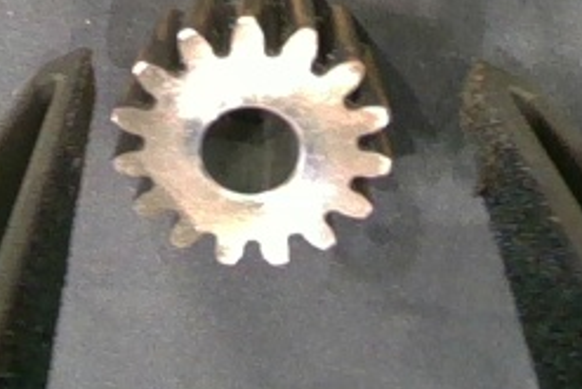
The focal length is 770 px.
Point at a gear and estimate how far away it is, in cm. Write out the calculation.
Pixel: (258, 166)
Edges: (119, 125), (387, 112)
Span in pixels = sqrt((387 - 119)^2 + (125 - 112)^2) = 268 px
Actual span ≈ 4.0 cm
Distance = focal length * actual span / span in pixels = 770 * 4.0 / 268 = 11.5 cm
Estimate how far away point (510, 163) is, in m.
0.105
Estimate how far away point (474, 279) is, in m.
0.155
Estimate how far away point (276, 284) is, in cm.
15.9
